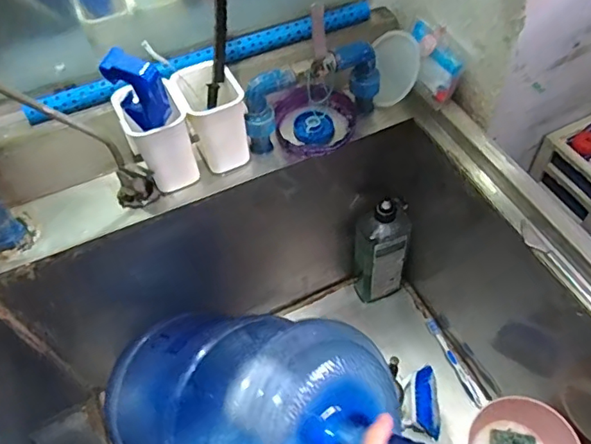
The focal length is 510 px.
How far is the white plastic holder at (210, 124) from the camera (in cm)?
66.9
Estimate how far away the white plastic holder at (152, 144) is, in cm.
64.8
